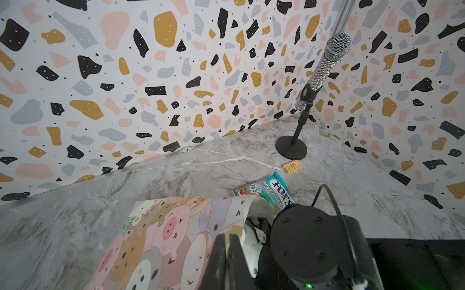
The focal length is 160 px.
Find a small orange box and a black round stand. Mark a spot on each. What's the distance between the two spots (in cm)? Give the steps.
Small orange box: at (291, 166), depth ≈ 53.5 cm
Black round stand: at (291, 150), depth ≈ 58.6 cm
Gap in the image plane ≈ 5.3 cm
Depth gap = 58.6 - 53.5 = 5.1 cm
Distance = √(gap in the image plane² + depth gap²) = √(5.3² + 5.1²) = 7.4 cm
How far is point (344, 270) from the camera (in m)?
0.107
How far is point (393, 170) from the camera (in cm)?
60.0
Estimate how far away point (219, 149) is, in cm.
58.7
